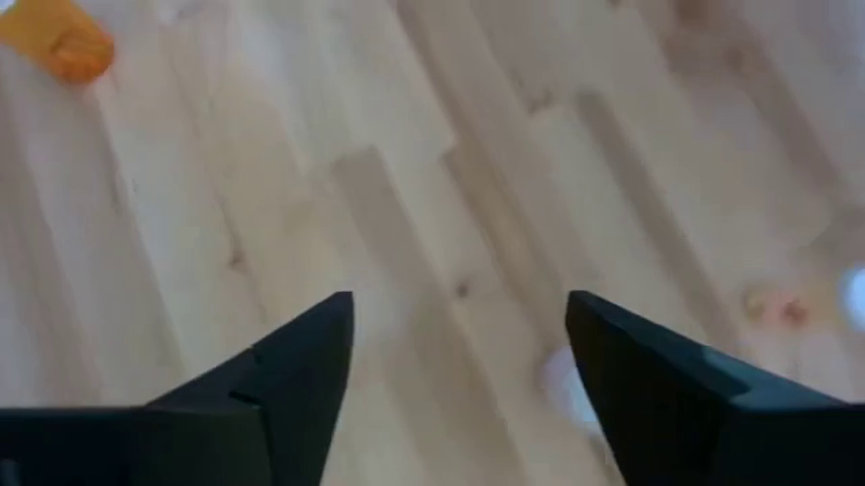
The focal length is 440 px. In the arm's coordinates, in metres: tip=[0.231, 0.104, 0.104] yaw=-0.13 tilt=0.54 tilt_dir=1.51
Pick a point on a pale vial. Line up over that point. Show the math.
Pale vial: pixel (568, 382)
Spot straight below the gripper: (459, 317)
Offset right in the picture ≈ 0.056 m
Offset up in the picture ≈ -0.033 m
Picture right, in the arm's axes = (cos(yaw), sin(yaw)) = (cos(-0.13), sin(-0.13)) = (0.992, -0.130)
Picture up, in the arm's axes = (-sin(yaw), cos(yaw)) = (0.130, 0.992)
Move = offset right × picture right + offset up × picture up = 0.056 × (0.992, -0.130) + (-0.033) × (0.130, 0.992) = (0.051, -0.040) m
Goal = tip + move = (0.231, 0.104) + (0.051, -0.040) = (0.282, 0.064) m
Length of the move = √(0.051² + (-0.040)²) = 0.065 m
Lined up before moving (within 0.02 m)? 0.065 ≥ 0.02, so no
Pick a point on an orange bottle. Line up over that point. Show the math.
Orange bottle: pixel (57, 38)
Spot straight below the gripper: (459, 317)
Offset right in the picture ≈ -0.204 m
Offset up in the picture ≈ 0.139 m
Picture right, in the arm's axes = (cos(yaw), sin(yaw)) = (cos(-0.13), sin(-0.13)) = (0.992, -0.130)
Picture up, in the arm's axes = (-sin(yaw), cos(yaw)) = (0.130, 0.992)
Move = offset right × picture right + offset up × picture up = -0.204 × (0.992, -0.130) + 0.139 × (0.130, 0.992) = (-0.184, 0.164) m
Goal = tip + move = (0.231, 0.104) + (-0.184, 0.164) = (0.047, 0.268) m
Length of the move = √((-0.184)² + 0.164²) = 0.246 m
Lined up before moving (within 0.02 m)? 0.246 ≥ 0.02, so no
